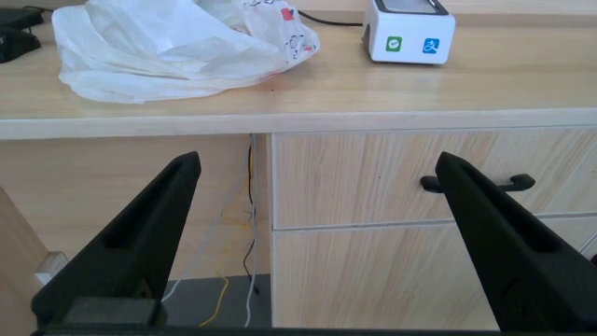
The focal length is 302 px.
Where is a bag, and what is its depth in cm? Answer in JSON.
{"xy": [177, 46], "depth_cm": 29.6}
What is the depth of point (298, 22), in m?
0.38
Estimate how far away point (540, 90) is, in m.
0.34
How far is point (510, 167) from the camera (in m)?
0.36
